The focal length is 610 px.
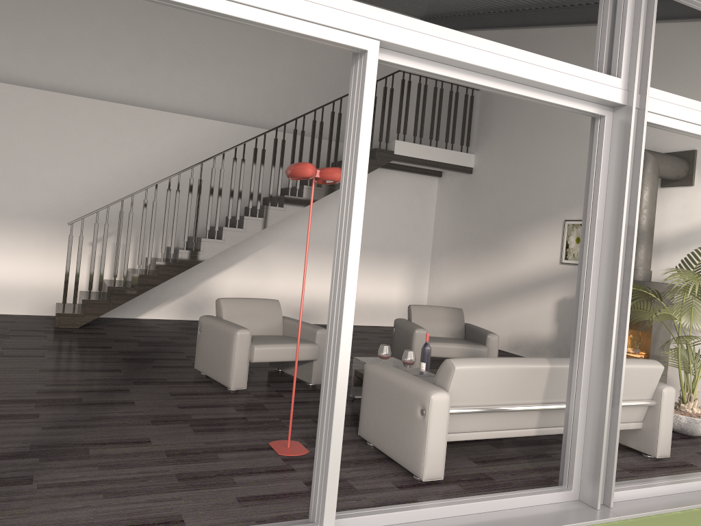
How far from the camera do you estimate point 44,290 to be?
8158 millimetres

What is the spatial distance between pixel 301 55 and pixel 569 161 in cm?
512

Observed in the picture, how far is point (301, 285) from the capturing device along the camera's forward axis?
9760 mm

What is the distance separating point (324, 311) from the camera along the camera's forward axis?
9.95 metres

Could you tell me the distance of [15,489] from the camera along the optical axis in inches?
114

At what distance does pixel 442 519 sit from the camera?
2.97m

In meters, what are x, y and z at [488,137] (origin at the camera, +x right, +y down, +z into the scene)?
(2.19, -1.63, 9.65)

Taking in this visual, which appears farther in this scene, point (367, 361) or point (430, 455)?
point (367, 361)

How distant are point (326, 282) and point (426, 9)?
510 cm

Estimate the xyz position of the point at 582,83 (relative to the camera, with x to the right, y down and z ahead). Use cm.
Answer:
(122, -82, 318)

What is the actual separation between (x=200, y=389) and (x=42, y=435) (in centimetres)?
156

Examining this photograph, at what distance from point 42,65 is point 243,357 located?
6407 mm

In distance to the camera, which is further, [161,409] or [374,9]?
[161,409]

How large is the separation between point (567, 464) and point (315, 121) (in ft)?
20.7

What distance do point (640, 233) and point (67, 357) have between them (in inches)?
230

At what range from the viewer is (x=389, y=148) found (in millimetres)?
9422

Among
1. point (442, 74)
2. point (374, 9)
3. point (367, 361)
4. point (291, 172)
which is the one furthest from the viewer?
point (367, 361)

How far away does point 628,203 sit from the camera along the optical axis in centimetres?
337

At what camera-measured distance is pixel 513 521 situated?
3021mm

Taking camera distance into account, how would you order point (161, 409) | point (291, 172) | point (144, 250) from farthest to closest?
point (144, 250) → point (161, 409) → point (291, 172)

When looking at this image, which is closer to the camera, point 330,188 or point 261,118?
point 330,188

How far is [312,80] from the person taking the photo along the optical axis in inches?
426

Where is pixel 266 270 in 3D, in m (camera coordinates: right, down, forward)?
(-1.31, 0.49, 9.50)
